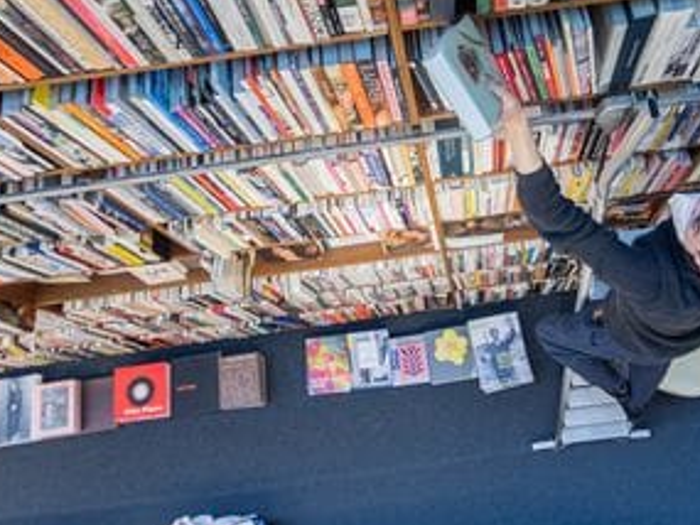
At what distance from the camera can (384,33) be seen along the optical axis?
4.58 feet

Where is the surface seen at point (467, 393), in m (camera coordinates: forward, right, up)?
(3.82, 0.67, -0.72)

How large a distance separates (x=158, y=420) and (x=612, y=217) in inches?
112

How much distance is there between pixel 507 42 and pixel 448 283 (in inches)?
80.4

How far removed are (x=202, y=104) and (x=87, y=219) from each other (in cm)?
88

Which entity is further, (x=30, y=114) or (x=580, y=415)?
(x=580, y=415)

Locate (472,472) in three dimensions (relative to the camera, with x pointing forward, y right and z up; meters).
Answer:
(3.71, 0.67, -1.11)

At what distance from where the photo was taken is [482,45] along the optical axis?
1.33 meters

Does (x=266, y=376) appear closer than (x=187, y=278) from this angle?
No

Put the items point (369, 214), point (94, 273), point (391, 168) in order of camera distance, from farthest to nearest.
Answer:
point (94, 273) → point (369, 214) → point (391, 168)

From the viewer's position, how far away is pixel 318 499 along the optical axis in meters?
3.89

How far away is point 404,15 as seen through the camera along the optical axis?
4.34 feet

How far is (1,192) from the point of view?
6.85 ft

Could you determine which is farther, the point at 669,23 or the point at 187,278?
the point at 187,278

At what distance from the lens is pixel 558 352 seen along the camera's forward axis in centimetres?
262

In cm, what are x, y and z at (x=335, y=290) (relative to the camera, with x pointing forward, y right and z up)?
(329, -5, -13)

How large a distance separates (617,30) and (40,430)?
400 centimetres

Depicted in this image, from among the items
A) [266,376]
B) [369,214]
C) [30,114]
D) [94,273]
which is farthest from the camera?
[266,376]

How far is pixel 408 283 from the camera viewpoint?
3285 mm

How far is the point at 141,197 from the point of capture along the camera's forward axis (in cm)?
216

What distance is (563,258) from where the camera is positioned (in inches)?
120

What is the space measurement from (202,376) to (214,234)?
185 centimetres

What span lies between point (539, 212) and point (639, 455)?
2570mm
